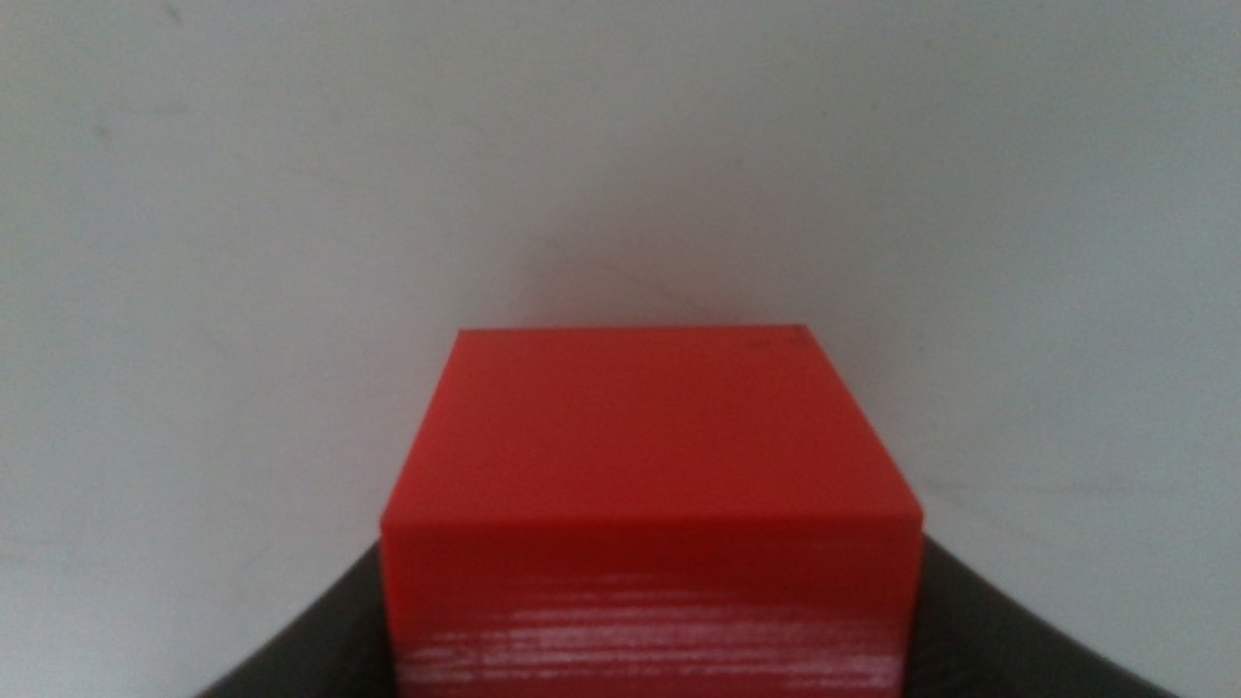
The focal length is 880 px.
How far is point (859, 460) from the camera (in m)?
0.097
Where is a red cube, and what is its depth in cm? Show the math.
Pixel: (652, 524)
Edges: (386, 511), (920, 511)
Size in pixels = 920 - 386 = 534 px
Physical size ≈ 5.2 cm
Depth = focal length · physical size / size in pixels = 880 · 5.2 / 534 = 8.6 cm
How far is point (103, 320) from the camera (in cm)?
12.9
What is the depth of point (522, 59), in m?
0.123
